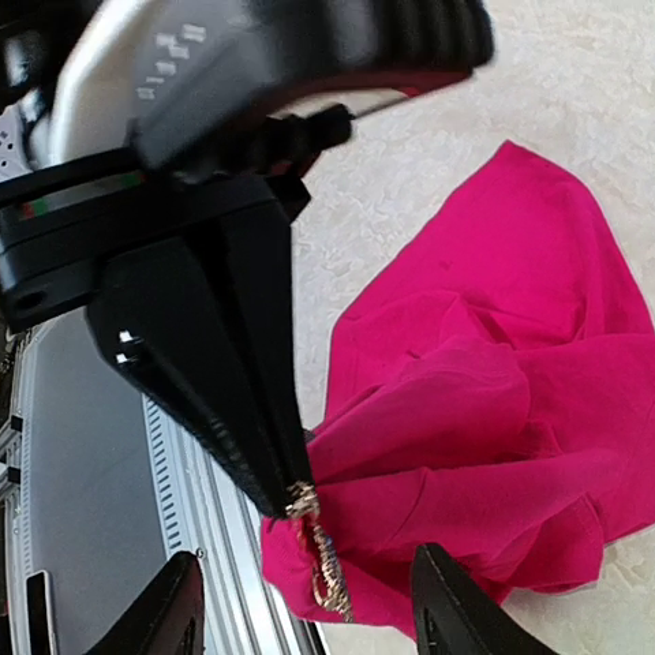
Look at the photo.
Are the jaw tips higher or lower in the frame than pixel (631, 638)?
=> Higher
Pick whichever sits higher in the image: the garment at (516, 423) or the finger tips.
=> The garment at (516, 423)
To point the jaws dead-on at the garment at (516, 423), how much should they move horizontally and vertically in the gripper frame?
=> Right 9.6 centimeters and down 2.9 centimeters
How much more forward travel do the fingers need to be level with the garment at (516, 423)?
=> About 8.8 centimeters
